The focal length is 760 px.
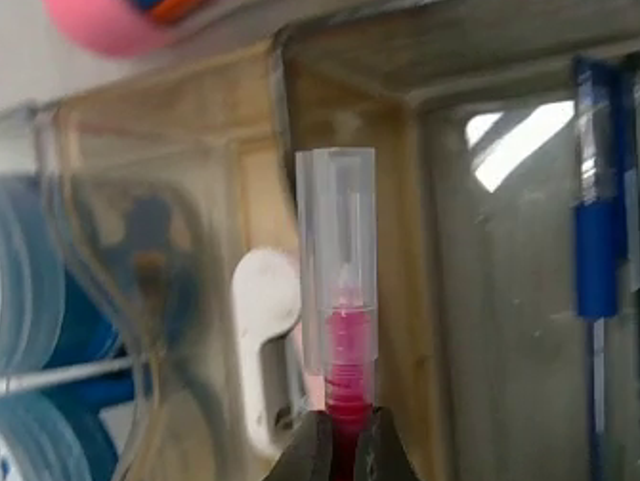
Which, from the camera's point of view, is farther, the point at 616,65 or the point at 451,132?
the point at 451,132

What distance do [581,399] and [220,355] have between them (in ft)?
0.408

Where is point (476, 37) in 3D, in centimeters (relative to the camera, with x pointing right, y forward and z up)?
(3.6, 17.5, 4.6)

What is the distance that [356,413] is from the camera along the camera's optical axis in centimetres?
13.3

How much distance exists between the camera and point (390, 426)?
12.9 centimetres

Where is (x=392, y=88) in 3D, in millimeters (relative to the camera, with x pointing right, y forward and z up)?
(20, 212, 41)

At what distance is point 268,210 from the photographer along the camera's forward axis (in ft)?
0.851

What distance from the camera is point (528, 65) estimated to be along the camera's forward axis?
19.9 centimetres

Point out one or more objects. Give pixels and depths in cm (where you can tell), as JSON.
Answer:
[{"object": "clear plastic cap", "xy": [339, 313]}, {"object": "blue pen", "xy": [593, 228], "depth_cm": 18.2}]

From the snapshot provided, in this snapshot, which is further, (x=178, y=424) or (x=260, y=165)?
(x=260, y=165)

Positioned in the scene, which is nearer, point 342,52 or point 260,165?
point 342,52

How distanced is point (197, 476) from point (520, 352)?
11.1 centimetres

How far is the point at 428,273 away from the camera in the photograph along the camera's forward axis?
22.2 cm

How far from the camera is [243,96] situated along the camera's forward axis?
0.701ft

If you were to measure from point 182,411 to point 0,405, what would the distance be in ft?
0.173

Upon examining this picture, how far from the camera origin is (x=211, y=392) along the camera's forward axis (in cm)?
26.0

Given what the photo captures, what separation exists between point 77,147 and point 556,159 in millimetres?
131

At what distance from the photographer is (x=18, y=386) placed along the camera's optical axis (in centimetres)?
24.5
